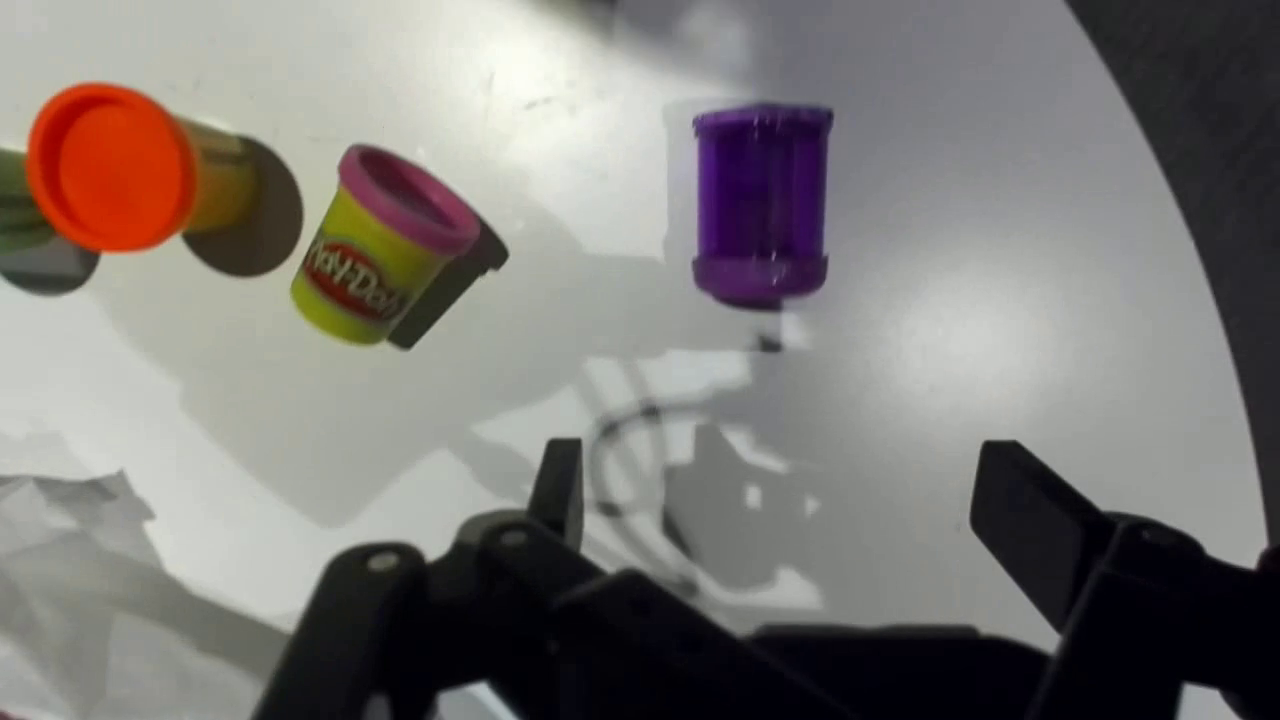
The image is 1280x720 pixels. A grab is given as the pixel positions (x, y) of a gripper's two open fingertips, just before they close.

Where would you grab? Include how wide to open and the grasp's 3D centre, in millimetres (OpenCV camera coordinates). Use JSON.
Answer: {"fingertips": [[289, 181], [492, 325]], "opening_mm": 87, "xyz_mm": [-90, -40, 263]}

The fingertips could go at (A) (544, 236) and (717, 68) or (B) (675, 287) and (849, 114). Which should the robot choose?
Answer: B

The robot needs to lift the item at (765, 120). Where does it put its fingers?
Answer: [[667, 204], [849, 204]]

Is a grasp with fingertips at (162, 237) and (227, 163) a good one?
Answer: No

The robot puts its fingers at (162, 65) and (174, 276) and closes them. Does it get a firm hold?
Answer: Yes

